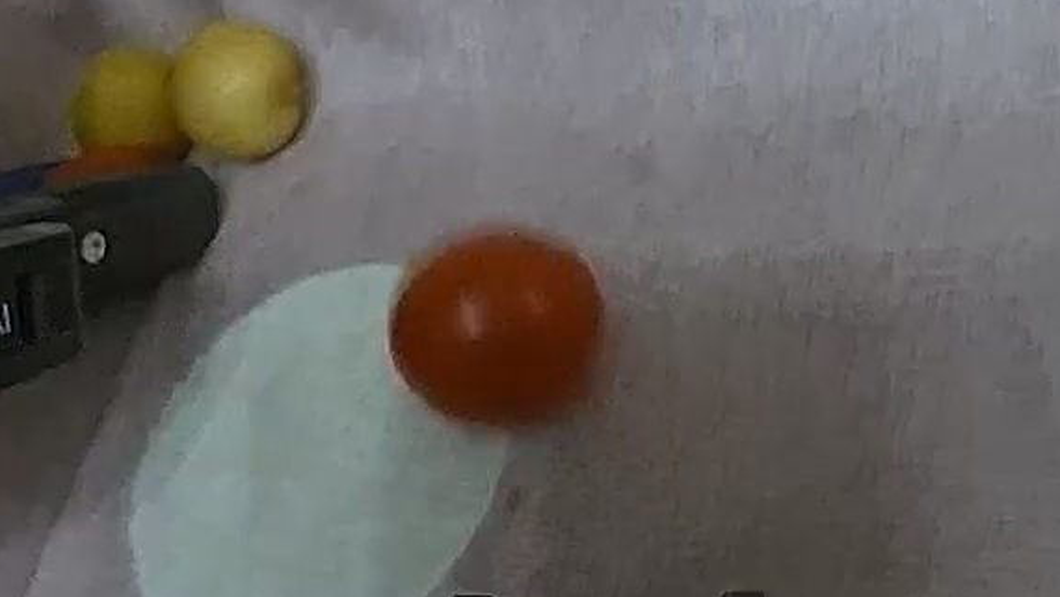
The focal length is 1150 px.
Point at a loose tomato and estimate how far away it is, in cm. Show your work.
Pixel: (497, 328)
Edge pixels: (385, 331), (605, 331)
Size in the image = 605 - 385 = 220 px
Physical size ~ 3.1 cm
Distance from the camera = focal length * physical size / size in the image = 1150 * 3.1 / 220 = 16.2 cm
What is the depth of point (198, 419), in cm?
18.5
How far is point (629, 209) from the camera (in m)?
0.178
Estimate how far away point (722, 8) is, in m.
0.182
